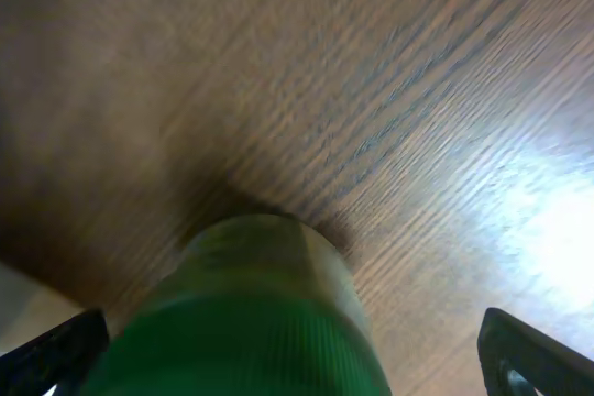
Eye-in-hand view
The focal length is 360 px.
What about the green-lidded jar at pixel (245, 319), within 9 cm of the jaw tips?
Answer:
yes
